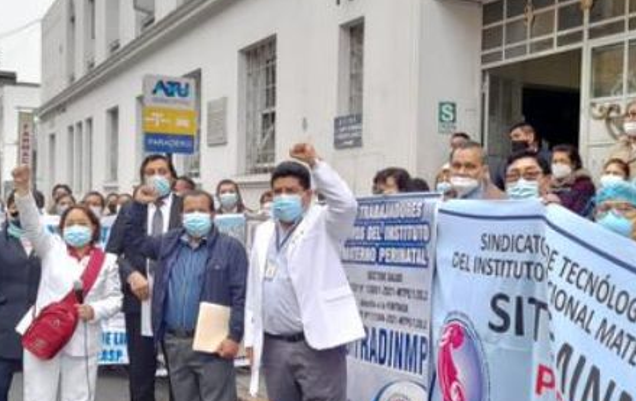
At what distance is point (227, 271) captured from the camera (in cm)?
496

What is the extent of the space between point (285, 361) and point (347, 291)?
48 cm

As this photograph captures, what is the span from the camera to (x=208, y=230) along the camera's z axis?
507 cm

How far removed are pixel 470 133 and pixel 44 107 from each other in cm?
2702

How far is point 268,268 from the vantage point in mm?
4481

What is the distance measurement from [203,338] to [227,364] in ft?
0.75

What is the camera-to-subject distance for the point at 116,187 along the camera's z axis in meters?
23.6

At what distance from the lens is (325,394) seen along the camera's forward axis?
4.26 metres

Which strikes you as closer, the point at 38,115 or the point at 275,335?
the point at 275,335

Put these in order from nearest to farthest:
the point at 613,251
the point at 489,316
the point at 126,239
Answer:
the point at 613,251, the point at 489,316, the point at 126,239

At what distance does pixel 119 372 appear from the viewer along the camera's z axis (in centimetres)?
888

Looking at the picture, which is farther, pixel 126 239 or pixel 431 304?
pixel 126 239

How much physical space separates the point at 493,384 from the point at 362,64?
821cm

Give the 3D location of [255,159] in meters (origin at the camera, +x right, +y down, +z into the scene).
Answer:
(-1.13, -0.72, 15.21)

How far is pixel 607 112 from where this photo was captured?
832 centimetres

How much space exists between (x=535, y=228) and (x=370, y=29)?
300 inches

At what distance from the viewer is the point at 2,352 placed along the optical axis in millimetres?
5594

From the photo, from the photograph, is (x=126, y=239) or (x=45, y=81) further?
(x=45, y=81)

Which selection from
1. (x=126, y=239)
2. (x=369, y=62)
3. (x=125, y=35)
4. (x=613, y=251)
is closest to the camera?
(x=613, y=251)

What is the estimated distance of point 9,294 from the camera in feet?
18.8

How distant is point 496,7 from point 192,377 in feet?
21.8

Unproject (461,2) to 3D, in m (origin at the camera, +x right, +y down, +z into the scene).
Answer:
(1.74, -2.38, 10.12)

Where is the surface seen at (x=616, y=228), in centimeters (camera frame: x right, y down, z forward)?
(132, 12, 363)
